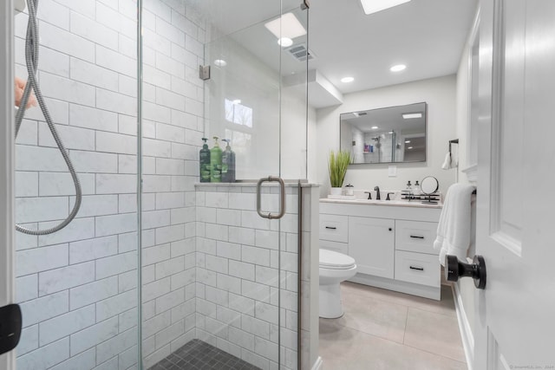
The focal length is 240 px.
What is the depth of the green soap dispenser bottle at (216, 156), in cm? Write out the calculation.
Edges: (216, 136), (216, 182)
Real size ≈ 32.4 cm
Apparent size = 182 − 136 = 46 px
Depth = focal length × real size ÷ apparent size = 240 × 32.4 ÷ 46 = 169.0 cm
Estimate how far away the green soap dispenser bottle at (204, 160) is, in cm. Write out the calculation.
Edges: (204, 137), (204, 182)
Real size ≈ 32.1 cm
Apparent size = 182 − 137 = 45 px
Depth = focal length × real size ÷ apparent size = 240 × 32.1 ÷ 45 = 171.2 cm
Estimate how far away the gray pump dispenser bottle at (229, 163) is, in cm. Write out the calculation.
Edges: (228, 139), (228, 182)
Real size ≈ 30.6 cm
Apparent size = 182 − 139 = 43 px
Depth = focal length × real size ÷ apparent size = 240 × 30.6 ÷ 43 = 170.8 cm
